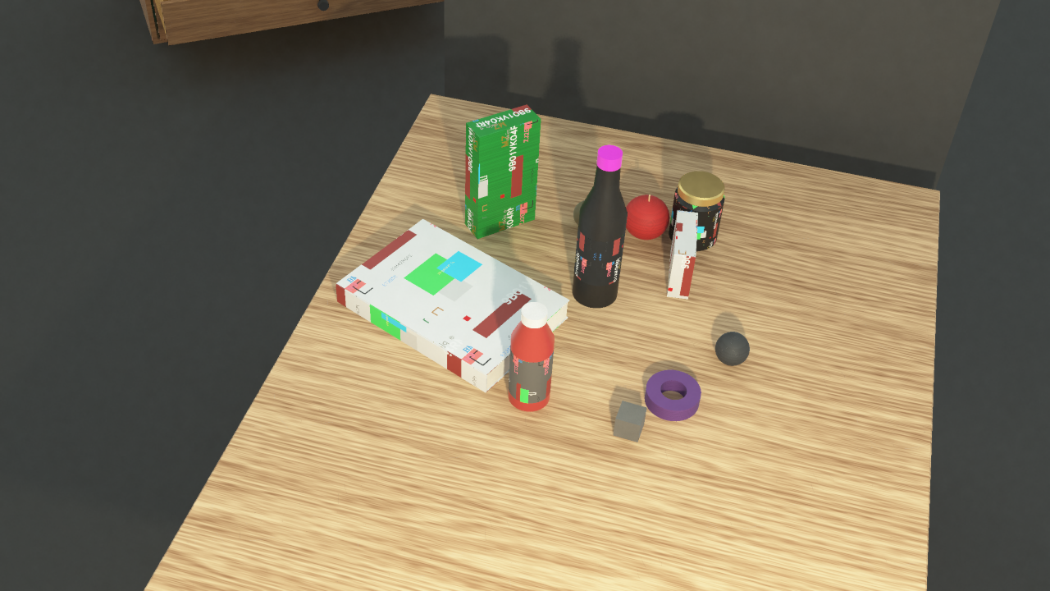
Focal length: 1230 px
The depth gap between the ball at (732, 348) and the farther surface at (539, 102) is 52cm.
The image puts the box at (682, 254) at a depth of 158cm.
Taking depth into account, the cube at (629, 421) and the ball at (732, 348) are 18cm apart.
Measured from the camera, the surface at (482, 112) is 192cm away.
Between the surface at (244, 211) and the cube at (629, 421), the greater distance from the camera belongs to the surface at (244, 211).
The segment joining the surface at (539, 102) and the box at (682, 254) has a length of 56cm.
